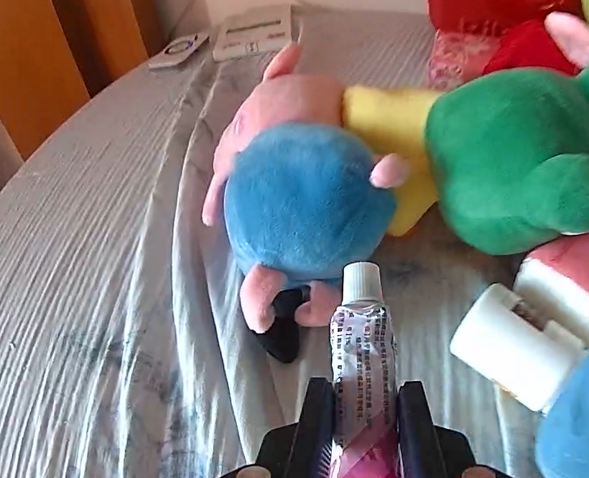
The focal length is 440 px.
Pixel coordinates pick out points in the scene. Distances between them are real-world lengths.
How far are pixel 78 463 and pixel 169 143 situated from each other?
28.5 cm

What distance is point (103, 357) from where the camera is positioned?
10.22 inches

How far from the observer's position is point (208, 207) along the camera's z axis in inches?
11.35

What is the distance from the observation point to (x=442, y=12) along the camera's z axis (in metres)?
0.421

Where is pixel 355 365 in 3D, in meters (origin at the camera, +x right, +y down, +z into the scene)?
(0.016, 0.034, 0.116)

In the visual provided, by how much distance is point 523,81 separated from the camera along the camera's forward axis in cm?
18.6

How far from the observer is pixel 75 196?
1.258ft

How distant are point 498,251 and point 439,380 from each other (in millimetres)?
74

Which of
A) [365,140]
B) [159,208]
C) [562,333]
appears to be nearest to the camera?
[562,333]

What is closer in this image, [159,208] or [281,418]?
[281,418]

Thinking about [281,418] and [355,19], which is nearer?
[281,418]

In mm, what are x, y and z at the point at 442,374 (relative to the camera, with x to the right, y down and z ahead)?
(77, 71, 215)

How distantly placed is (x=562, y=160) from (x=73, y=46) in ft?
2.283

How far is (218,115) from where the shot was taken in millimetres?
419

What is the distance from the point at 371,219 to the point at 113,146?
0.325m

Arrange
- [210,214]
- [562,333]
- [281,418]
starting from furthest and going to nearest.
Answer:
[210,214] → [281,418] → [562,333]

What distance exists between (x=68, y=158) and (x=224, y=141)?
0.780ft

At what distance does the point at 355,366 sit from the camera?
0.116m

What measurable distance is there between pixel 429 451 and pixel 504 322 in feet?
0.407

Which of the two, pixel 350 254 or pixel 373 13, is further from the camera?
pixel 373 13

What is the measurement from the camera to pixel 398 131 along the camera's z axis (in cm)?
24.3

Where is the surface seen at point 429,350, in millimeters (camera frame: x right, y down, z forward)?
(73, 60, 225)

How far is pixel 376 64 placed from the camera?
0.451 m
